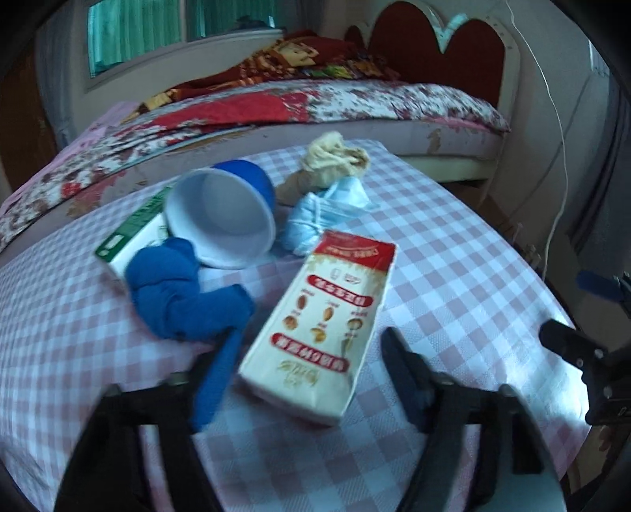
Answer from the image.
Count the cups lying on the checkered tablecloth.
One cup
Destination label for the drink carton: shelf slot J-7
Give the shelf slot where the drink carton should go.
Slot J-7
Need the farther of the blue cloth wad seen at (178,295) and the pink checkered table seen at (454,252) from the camera.
The pink checkered table.
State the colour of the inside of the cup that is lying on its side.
The inside of the cup is white.
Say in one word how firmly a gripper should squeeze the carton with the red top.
Gently
